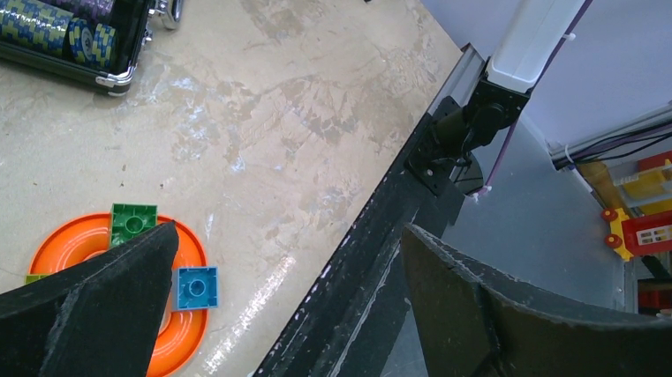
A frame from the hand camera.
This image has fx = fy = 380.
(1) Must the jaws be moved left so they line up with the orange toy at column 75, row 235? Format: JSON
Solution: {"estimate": true}
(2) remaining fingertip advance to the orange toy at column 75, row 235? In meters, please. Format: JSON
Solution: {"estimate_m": 0.07}
